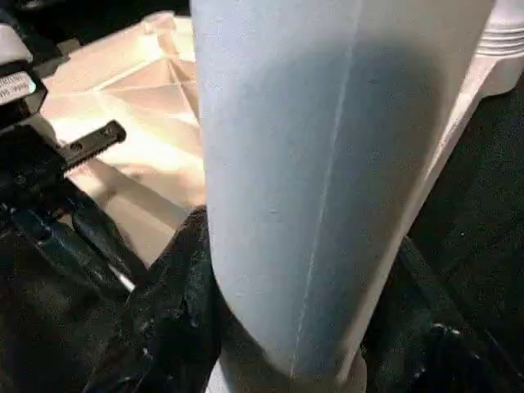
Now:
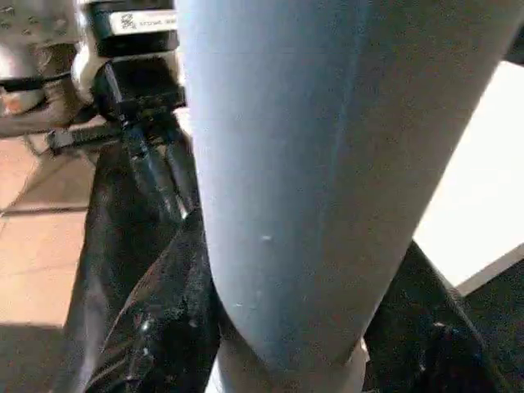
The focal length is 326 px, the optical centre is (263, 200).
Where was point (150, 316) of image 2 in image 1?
on the gripper
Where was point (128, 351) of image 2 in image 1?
on the gripper
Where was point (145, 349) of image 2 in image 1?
on the gripper
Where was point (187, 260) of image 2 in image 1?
on the gripper
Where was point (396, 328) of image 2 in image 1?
on the gripper
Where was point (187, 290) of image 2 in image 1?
on the gripper
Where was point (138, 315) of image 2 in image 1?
on the gripper
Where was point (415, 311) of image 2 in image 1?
on the gripper
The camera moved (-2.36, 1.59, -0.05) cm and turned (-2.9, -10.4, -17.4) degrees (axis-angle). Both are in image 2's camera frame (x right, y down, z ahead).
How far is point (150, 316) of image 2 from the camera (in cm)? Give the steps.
Match in image 1: it moves with the camera, so can't triangulate
Depth ~ 5.8 cm
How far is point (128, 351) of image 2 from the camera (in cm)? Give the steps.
Match in image 1: it moves with the camera, so can't triangulate
Depth ~ 5.5 cm
